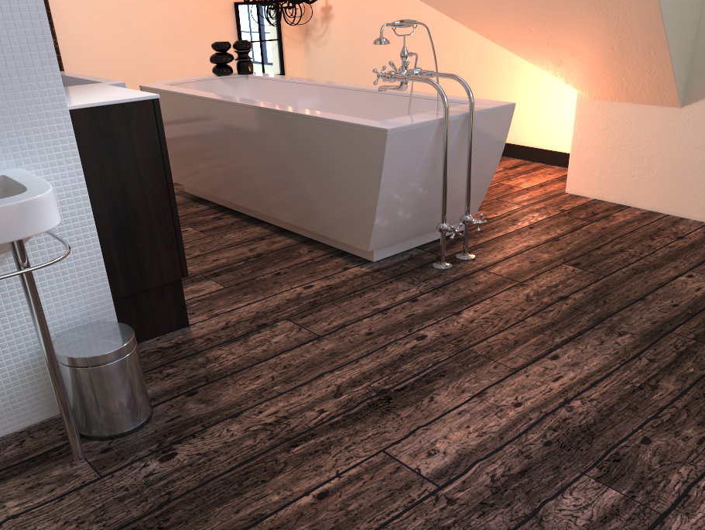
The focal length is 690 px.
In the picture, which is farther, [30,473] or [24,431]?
[24,431]

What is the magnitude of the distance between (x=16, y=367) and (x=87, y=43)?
12.7 ft

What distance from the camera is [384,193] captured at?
2.80m

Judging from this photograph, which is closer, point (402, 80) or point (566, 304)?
point (566, 304)

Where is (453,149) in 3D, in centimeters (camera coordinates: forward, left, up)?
(295, -44, 50)

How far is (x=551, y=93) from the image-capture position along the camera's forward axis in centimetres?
457

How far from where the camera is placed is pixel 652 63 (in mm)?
3303

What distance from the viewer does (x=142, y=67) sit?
215 inches

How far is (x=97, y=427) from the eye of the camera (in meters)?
1.92

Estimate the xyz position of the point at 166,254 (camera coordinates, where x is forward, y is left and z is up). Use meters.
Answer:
(2.42, 0.65, 0.04)

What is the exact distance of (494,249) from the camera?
3.23 meters

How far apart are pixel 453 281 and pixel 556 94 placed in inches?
87.9

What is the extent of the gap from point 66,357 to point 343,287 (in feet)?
4.21

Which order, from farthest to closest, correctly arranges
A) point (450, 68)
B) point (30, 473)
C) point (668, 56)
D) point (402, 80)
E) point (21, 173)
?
point (450, 68) → point (668, 56) → point (402, 80) → point (30, 473) → point (21, 173)

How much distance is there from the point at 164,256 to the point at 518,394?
1.29 m

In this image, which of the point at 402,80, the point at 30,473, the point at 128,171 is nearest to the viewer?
the point at 30,473

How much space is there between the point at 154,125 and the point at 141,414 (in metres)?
0.93

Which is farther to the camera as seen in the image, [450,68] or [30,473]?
[450,68]

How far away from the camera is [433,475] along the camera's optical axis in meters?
1.76

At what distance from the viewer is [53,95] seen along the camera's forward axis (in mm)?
1786

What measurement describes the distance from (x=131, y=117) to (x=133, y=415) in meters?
0.93

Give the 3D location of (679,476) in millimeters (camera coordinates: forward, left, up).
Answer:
(1726, -835, -538)

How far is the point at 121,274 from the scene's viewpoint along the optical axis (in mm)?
2328
